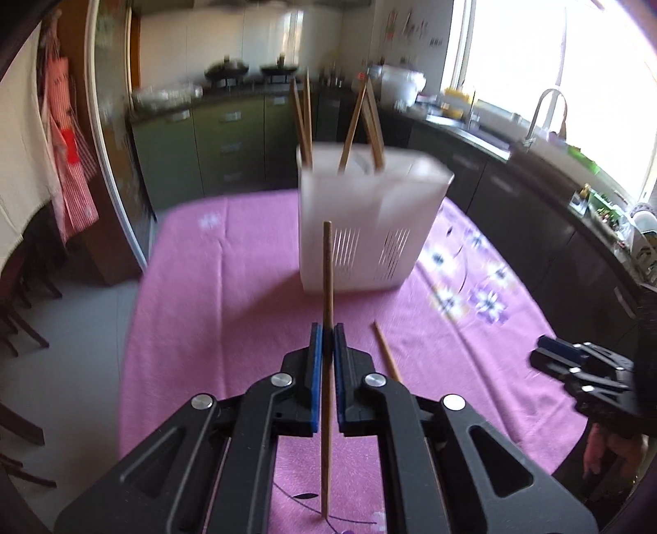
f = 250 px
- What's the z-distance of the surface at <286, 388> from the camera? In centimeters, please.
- 7.5 centimeters.
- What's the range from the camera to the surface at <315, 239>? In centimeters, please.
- 24.0 centimeters.
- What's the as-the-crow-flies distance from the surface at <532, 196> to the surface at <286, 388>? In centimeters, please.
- 91.5 centimeters.
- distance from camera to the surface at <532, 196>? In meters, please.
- 0.601 meters.
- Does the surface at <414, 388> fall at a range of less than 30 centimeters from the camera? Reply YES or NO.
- YES.
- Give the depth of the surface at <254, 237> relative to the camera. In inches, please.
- 14.5 inches.
